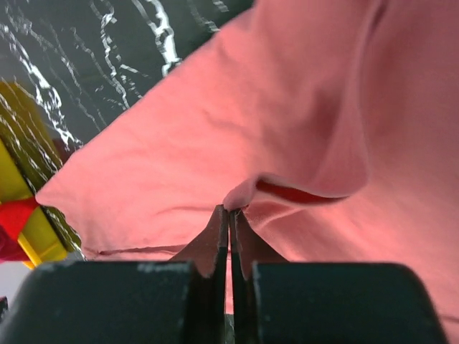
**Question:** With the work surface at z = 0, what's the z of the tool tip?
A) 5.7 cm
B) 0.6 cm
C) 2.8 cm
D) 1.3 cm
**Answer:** A)

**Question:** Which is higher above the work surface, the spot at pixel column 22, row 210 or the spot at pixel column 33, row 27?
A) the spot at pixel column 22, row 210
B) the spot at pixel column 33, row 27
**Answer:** A)

